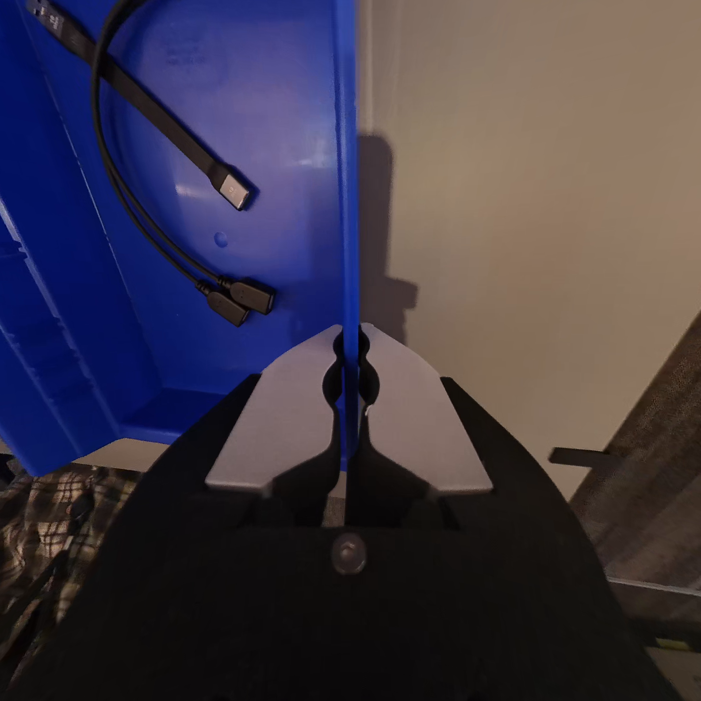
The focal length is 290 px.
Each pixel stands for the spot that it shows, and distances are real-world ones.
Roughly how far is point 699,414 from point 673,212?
1.431 m

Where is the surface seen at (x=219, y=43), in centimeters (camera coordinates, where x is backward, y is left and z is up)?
(-15.3, 6.8, 16.0)

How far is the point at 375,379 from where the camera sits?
0.315ft

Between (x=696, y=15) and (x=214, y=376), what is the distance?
0.345 metres

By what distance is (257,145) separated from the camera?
17.1cm

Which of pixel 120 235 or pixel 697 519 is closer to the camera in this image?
pixel 120 235

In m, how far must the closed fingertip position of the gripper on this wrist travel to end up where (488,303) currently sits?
0.122

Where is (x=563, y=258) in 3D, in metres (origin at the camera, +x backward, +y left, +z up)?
(-0.190, -0.138, 0.060)

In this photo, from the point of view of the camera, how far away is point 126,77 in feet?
0.530

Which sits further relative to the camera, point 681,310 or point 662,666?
point 662,666

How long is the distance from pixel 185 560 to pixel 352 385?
8.1cm

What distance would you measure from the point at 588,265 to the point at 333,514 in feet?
1.516

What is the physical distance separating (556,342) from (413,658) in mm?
236

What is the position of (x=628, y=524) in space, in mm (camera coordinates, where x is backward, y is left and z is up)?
(-1400, -1325, -828)

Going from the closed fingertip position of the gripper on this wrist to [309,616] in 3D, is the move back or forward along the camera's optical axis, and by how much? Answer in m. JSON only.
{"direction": "back", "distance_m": 0.101}

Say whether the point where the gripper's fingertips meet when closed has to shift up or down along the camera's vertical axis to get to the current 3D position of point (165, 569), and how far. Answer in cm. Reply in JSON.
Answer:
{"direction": "down", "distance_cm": 4.4}

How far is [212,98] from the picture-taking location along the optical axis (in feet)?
0.541

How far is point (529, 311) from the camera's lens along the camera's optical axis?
21.0 centimetres

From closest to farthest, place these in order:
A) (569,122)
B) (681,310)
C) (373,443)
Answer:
(373,443) → (569,122) → (681,310)

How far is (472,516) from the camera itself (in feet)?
0.192

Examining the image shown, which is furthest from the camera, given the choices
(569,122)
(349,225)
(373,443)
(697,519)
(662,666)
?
(662,666)

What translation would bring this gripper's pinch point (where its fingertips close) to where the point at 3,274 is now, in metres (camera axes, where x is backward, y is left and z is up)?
(-0.019, 0.193, 0.033)

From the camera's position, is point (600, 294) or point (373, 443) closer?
point (373, 443)

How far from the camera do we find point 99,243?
208 millimetres

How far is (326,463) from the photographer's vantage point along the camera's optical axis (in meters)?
0.070

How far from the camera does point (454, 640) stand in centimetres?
4.1

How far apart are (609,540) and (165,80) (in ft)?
7.277
